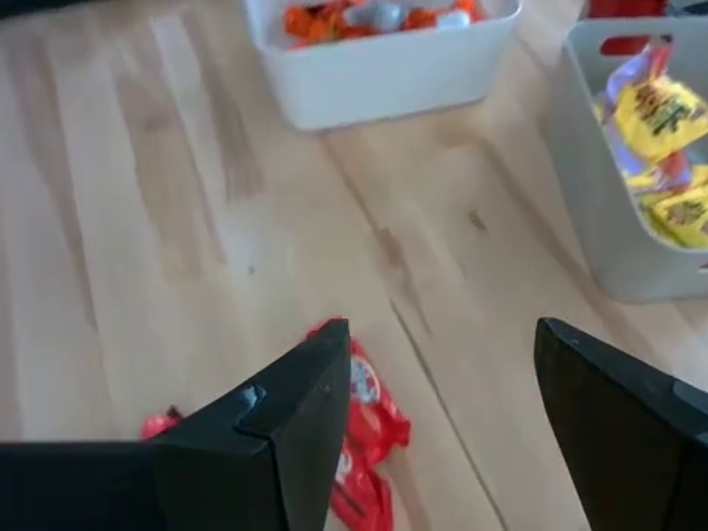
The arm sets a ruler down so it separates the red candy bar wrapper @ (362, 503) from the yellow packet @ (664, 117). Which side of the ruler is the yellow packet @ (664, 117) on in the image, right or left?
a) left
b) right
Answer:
b
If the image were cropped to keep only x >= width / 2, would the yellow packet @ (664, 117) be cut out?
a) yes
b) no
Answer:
b
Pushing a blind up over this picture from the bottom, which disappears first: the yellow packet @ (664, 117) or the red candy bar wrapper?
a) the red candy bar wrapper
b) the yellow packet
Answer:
a
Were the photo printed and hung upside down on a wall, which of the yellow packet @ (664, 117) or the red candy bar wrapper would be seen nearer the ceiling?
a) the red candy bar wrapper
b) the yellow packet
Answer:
a
